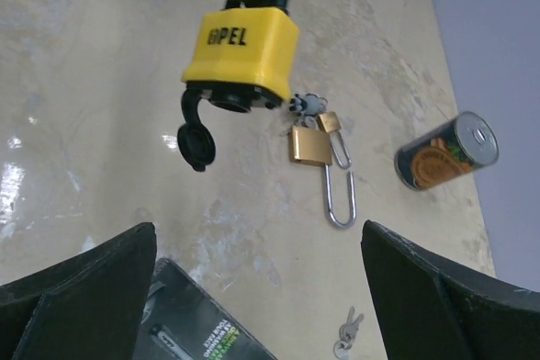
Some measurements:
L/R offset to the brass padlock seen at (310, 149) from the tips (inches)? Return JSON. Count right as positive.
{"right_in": 2.5}
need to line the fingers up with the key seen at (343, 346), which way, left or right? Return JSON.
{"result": "right"}
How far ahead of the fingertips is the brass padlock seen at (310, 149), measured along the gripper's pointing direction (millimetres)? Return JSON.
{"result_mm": 248}
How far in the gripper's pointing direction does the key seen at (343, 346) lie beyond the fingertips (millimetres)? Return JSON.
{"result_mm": 38}
